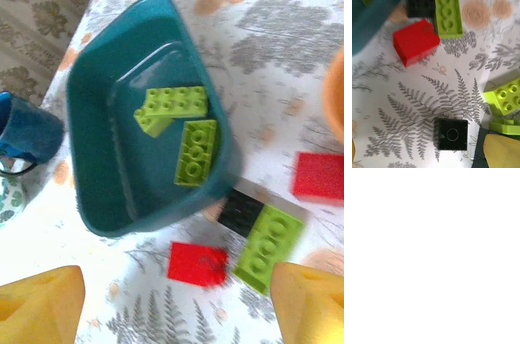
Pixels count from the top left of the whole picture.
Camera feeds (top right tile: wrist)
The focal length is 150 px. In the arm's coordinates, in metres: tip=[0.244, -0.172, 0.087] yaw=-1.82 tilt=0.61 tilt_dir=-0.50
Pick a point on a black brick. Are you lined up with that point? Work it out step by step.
Black brick: at (451, 134)
Going straight down, the gripper lands at: (407, 128)
Error right in the image: about 0.043 m
Error up in the image: about -0.004 m
Image right, in the arm's axes = (cos(yaw), sin(yaw)) = (cos(-1.82), sin(-1.82)) = (-0.247, -0.969)
Image up, in the arm's axes = (-sin(yaw), cos(yaw)) = (0.969, -0.247)
Move = error right * image right + error up * image up = 0.043 * (-0.247, -0.969) + (-0.004) * (0.969, -0.247) = (-0.014, -0.041) m
Target = tip + move = (0.244, -0.172) + (-0.014, -0.041) = (0.230, -0.213) m
Length of the move = sqrt((-0.014)^2 + (-0.041)^2) = 0.043 m
Lined up (within 0.02 m)? 0.043 >= 0.02, so no
